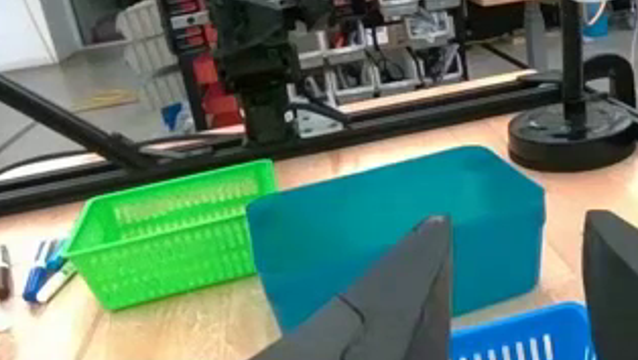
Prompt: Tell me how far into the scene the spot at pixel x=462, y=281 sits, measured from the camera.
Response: 409 mm

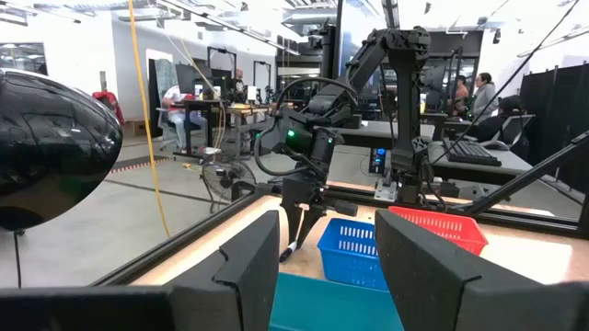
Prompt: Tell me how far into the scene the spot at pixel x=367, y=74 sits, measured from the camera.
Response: 550 mm

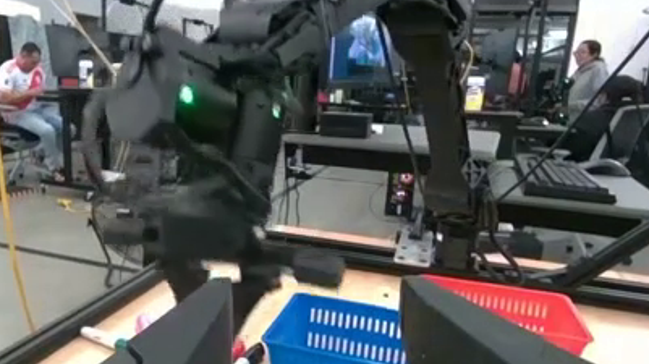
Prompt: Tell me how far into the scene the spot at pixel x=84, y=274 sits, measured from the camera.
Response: 2524 mm

